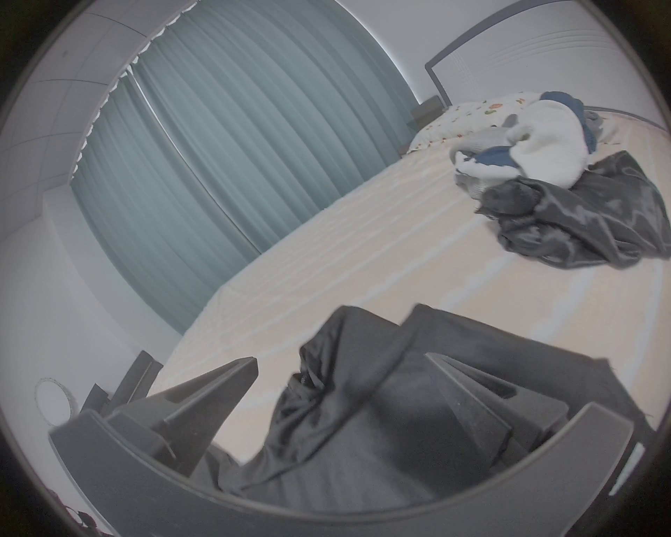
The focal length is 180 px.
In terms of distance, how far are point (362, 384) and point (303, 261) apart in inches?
17.06

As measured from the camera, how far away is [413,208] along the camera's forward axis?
0.356m

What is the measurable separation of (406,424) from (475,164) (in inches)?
12.31

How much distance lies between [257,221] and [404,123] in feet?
4.625

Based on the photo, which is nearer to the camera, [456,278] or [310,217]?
[456,278]

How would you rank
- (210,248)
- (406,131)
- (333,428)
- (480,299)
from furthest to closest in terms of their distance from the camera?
1. (210,248)
2. (406,131)
3. (480,299)
4. (333,428)

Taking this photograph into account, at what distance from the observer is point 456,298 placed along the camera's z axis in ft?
0.485

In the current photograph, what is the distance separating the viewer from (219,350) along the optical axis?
39.1cm

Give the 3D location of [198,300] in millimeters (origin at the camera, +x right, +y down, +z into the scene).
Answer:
(-1429, 329, 1612)

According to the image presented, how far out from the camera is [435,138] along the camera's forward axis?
0.701 m

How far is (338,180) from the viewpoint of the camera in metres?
1.245

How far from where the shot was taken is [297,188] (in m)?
1.242

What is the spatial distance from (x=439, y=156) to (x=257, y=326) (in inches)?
31.91

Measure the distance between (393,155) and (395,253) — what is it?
134.2 cm

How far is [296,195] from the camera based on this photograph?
4.136 feet

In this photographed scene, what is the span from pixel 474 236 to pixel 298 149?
1314 millimetres

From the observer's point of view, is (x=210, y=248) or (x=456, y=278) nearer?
(x=456, y=278)

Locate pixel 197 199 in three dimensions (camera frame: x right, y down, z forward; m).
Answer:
(-1.115, -0.562, 1.206)

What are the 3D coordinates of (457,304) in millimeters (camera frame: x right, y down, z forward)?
(110, 32, 142)

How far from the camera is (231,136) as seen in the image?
1028mm

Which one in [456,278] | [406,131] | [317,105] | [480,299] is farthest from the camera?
[406,131]

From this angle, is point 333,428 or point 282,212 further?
point 282,212

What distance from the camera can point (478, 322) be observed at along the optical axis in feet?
0.362
